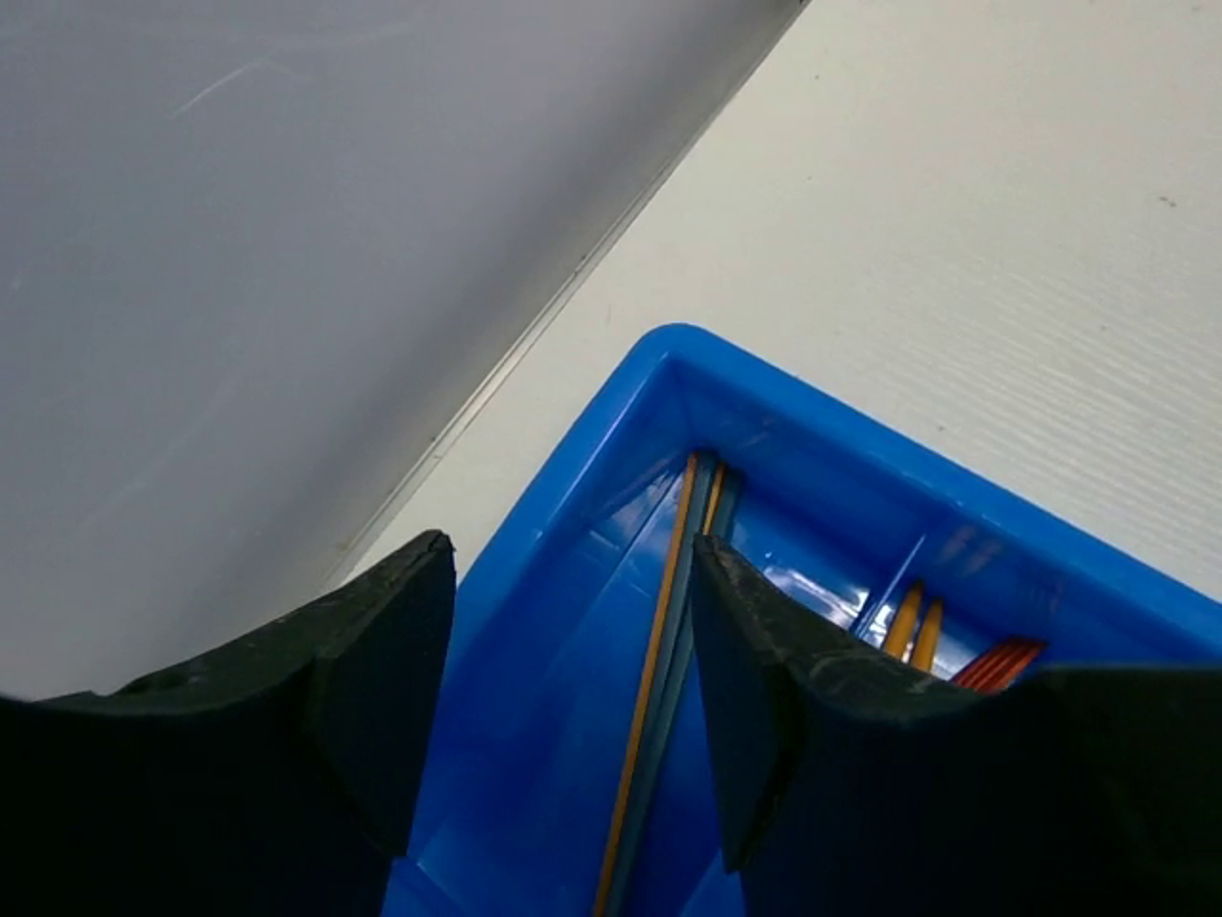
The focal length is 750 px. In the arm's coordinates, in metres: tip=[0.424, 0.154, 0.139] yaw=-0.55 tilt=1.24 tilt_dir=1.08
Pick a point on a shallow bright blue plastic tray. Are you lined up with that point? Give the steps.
Shallow bright blue plastic tray: at (850, 511)
Where the gripper would land if it went straight down: (643, 633)
Gap right in the image ≈ 0.068 m
Gap up in the image ≈ 0.030 m
Image right, in the arm's axes = (cos(yaw), sin(yaw)) = (cos(-0.55), sin(-0.55)) = (0.853, -0.523)
Image up, in the arm's axes = (-sin(yaw), cos(yaw)) = (0.523, 0.853)
Move = gap right × image right + gap up × image up = 0.068 × (0.853, -0.523) + 0.030 × (0.523, 0.853) = (0.074, -0.010) m
Goal = tip + move = (0.424, 0.154) + (0.074, -0.010) = (0.498, 0.144) m
Distance to move = √(0.074² + (-0.010)²) = 0.075 m
Lined up (within 0.02 m)? 0.075 ≥ 0.02, so no
